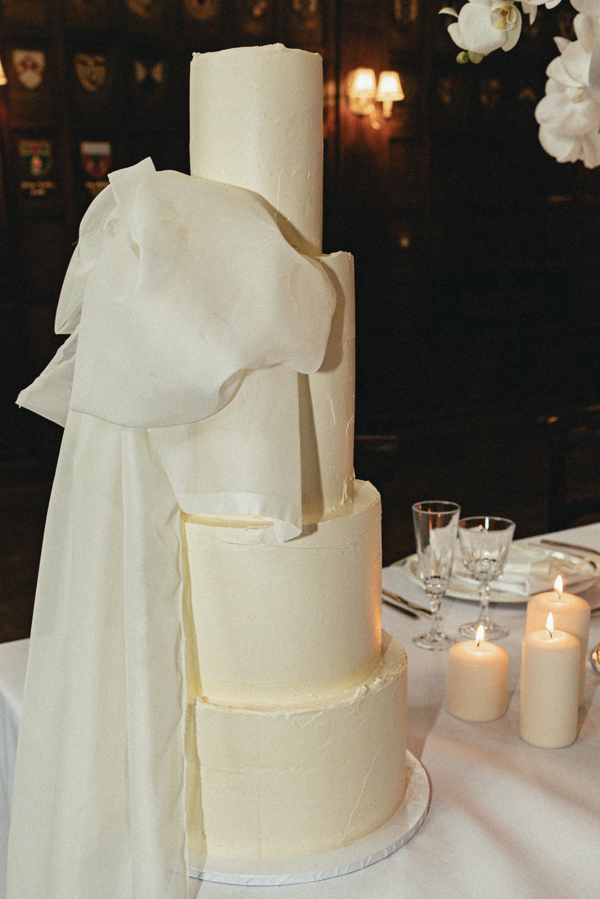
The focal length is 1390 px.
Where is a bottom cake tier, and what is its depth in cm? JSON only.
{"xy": [298, 768], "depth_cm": 145.9}
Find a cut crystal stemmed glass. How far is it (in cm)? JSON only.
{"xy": [435, 561], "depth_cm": 203.0}
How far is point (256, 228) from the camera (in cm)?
133.6
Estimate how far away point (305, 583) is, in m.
1.465
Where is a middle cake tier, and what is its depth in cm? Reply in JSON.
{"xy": [282, 605], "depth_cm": 146.0}
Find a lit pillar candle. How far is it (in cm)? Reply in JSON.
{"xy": [550, 687], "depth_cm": 169.6}
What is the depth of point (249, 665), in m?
1.468
